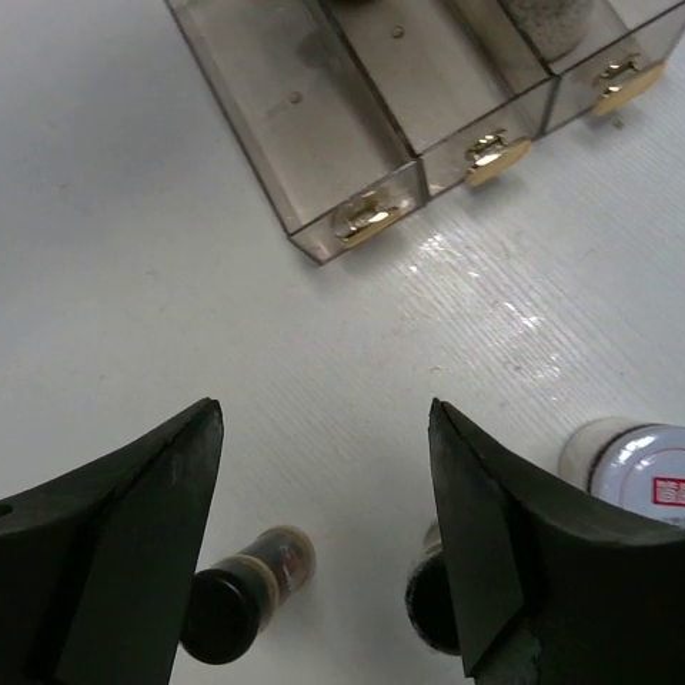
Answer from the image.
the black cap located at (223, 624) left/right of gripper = Left.
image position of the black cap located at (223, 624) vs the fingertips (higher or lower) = Lower.
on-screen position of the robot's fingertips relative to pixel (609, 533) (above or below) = Above.
